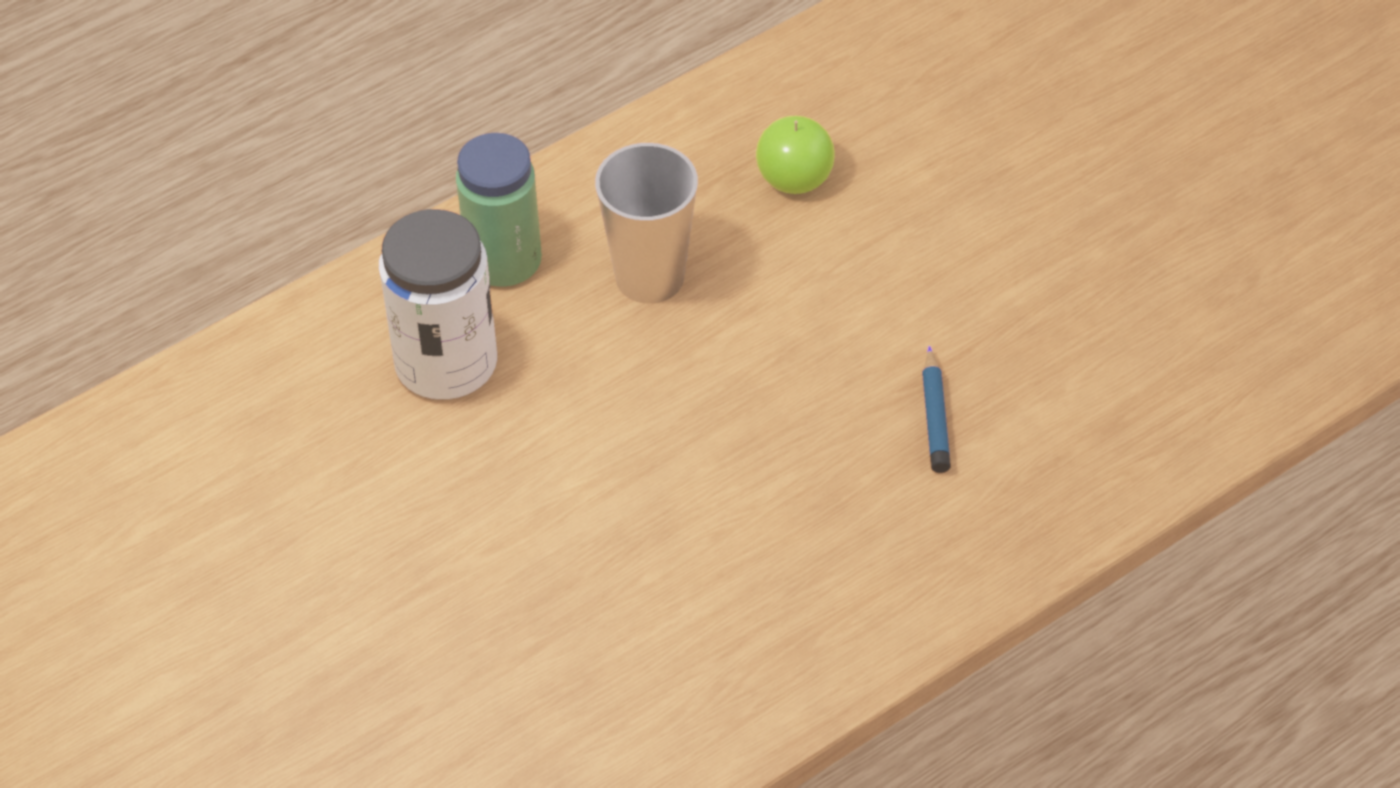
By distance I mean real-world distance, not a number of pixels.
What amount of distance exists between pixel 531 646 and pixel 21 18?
1609mm

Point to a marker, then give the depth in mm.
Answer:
[935, 415], 2185 mm

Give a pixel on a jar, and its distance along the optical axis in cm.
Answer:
[501,204], 219.9 cm

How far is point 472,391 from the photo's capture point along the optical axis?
2214mm

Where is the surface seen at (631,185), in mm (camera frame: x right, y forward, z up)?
(-53, 2245, 162)

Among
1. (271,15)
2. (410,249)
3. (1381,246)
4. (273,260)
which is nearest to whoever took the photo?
(410,249)

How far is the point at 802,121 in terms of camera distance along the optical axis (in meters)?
2.311

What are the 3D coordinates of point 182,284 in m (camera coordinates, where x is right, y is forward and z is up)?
(-0.564, 3.158, 0.119)

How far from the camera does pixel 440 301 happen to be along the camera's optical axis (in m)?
2.118

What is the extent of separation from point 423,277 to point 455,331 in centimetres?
6.0

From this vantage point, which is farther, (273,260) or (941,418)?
(273,260)

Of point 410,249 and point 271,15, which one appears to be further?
point 271,15

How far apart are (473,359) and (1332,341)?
0.663 m

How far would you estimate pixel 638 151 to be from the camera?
222.2cm

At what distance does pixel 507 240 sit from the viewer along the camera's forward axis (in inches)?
87.91

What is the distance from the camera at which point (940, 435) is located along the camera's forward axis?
2.174m

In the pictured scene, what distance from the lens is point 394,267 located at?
2.113m

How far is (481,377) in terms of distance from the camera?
2210 mm

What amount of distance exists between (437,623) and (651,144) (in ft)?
1.338
